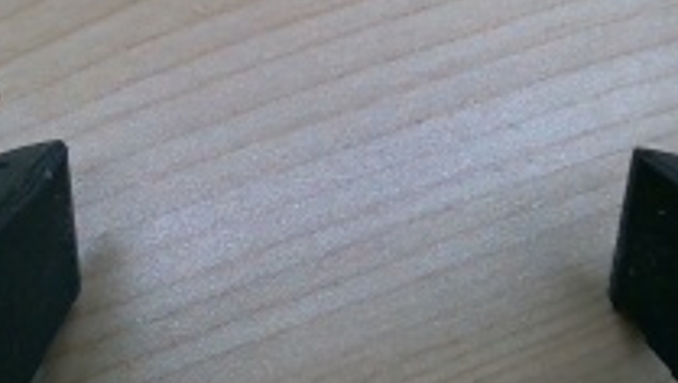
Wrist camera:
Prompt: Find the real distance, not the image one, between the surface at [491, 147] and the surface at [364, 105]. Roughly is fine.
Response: ~22 mm.

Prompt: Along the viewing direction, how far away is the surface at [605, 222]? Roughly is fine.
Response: ~117 mm.

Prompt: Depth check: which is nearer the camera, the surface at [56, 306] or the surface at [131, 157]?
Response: The surface at [56, 306].

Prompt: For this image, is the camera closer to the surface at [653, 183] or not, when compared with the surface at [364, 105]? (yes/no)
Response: Yes.

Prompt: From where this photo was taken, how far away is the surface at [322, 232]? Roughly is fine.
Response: ~113 mm.

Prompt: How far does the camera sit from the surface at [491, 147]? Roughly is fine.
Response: ~121 mm.

